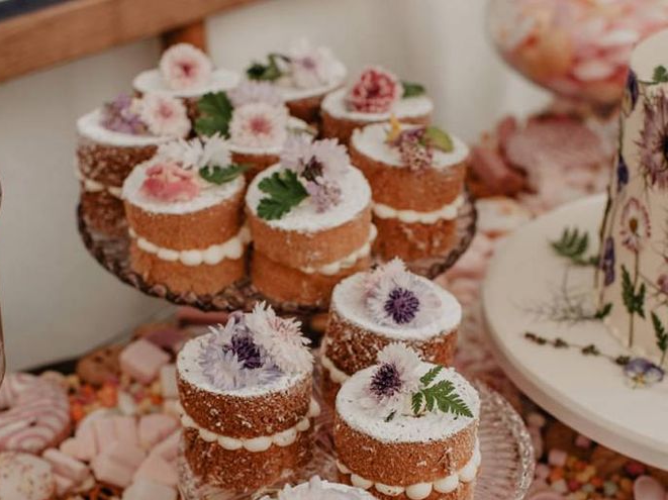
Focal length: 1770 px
Let me know the depth of the glass cake stand located at column 245, row 290. Report lengths in inches.
36.0
